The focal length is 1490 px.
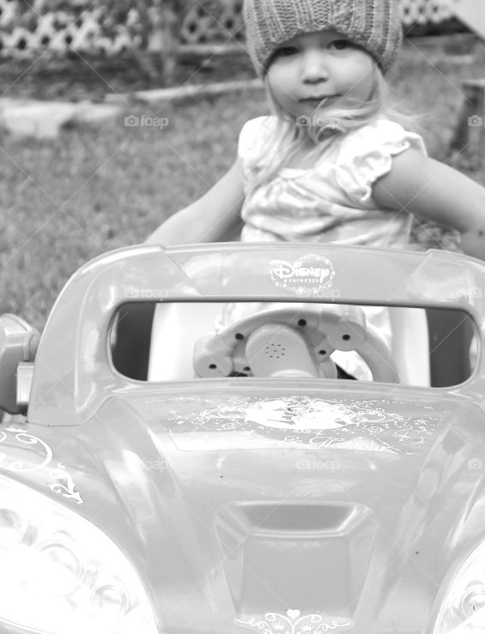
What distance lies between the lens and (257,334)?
297 centimetres

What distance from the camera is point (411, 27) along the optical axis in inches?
504

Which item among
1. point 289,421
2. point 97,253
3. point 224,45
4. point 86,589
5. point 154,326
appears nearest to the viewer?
point 86,589

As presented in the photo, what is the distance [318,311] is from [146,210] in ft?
14.1

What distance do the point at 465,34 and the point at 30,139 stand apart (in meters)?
5.60

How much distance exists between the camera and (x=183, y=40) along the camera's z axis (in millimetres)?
11972

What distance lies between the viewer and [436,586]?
2220mm

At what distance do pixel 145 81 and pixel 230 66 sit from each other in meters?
1.02

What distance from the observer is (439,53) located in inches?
460

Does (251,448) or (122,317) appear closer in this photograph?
(251,448)

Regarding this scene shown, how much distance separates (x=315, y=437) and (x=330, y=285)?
406 millimetres

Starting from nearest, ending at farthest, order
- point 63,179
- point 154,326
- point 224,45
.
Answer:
point 154,326 < point 63,179 < point 224,45

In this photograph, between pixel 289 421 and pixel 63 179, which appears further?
pixel 63 179

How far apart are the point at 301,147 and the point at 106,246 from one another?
10.2ft

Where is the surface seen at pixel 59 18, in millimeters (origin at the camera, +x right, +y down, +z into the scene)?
(-1374, -2246, 11480)

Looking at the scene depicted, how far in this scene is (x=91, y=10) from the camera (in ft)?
34.9

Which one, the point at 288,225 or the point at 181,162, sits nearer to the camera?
the point at 288,225

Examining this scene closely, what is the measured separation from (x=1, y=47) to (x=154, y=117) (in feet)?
9.00

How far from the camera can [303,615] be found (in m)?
2.16

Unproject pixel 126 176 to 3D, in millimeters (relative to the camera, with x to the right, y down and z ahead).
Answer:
(-605, -734, 7903)

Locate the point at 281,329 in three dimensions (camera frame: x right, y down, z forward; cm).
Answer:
(8, 3, 296)

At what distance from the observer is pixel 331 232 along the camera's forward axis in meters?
3.53

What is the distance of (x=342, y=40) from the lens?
353 centimetres
